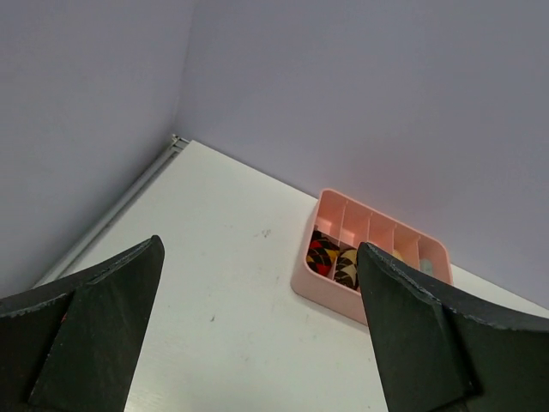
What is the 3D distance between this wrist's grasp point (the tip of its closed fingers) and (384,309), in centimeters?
5.9

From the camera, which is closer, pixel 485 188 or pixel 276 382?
pixel 276 382

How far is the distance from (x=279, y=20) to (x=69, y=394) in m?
0.626

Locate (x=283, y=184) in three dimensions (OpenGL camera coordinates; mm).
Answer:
(25, 58, -808)

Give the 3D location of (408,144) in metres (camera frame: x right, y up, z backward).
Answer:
(0.269, 0.126, -0.665)

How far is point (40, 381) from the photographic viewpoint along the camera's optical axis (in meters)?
0.073

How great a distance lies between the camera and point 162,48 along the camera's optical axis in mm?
557

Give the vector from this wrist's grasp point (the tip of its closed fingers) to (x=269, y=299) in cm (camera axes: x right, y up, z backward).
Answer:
(0.0, -14.1, -43.6)

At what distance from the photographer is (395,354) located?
0.104 m

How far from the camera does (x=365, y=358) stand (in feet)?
1.879

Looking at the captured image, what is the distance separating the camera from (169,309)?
0.512m

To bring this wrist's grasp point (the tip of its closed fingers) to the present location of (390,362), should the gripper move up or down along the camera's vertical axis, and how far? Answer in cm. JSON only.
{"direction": "down", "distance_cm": 3.2}

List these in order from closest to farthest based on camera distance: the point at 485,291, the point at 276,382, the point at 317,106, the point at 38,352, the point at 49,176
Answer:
the point at 38,352
the point at 49,176
the point at 276,382
the point at 317,106
the point at 485,291

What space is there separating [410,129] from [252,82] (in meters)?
0.322

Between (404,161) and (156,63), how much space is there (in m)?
0.508

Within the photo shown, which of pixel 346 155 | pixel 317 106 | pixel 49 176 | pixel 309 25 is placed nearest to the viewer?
pixel 49 176

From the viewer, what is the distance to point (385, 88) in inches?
23.92

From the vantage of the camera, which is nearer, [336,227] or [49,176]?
[49,176]

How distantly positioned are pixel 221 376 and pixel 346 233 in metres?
0.419

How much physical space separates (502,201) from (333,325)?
0.442 meters

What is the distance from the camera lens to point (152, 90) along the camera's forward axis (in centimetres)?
59.2

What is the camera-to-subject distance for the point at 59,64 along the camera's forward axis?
35.2cm

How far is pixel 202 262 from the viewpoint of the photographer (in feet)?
1.926

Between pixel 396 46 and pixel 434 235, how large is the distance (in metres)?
0.449

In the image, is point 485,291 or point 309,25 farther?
point 485,291

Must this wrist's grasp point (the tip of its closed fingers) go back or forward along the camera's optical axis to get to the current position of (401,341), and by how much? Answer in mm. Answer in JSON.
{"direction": "back", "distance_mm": 51}

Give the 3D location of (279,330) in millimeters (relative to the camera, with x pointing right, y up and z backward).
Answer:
(10, -201, -553)
